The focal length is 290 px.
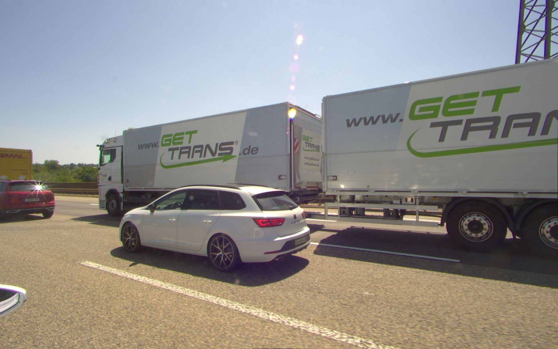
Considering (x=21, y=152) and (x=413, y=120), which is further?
(x=21, y=152)

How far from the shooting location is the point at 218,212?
4969mm

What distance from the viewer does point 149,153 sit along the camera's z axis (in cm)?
1141

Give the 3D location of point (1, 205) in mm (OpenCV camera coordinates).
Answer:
(-10955, 955, 11246)

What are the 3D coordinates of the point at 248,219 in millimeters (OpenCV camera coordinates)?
(-493, 618, 4592)

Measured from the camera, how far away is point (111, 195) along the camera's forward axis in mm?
12780

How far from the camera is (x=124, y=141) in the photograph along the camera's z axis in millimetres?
11984

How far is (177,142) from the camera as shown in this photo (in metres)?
10.6

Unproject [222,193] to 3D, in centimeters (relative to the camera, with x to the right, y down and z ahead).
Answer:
(-101, 24, 510)

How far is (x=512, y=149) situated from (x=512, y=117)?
61 centimetres

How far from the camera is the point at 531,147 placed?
17.7ft

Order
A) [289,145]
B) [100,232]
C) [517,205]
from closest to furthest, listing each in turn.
1. [517,205]
2. [289,145]
3. [100,232]

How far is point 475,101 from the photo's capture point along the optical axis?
5868 mm

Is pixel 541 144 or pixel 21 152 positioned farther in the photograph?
pixel 21 152

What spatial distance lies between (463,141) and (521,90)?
4.24 feet

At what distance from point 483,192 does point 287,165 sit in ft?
15.1

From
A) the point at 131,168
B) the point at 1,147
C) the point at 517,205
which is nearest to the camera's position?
the point at 517,205

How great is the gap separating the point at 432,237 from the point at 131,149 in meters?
11.6

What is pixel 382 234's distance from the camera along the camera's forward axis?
8.04 meters

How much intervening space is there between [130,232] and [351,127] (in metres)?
5.68

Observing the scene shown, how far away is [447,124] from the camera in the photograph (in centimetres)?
610

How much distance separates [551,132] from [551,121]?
7.9 inches

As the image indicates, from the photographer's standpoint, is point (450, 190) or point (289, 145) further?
point (289, 145)
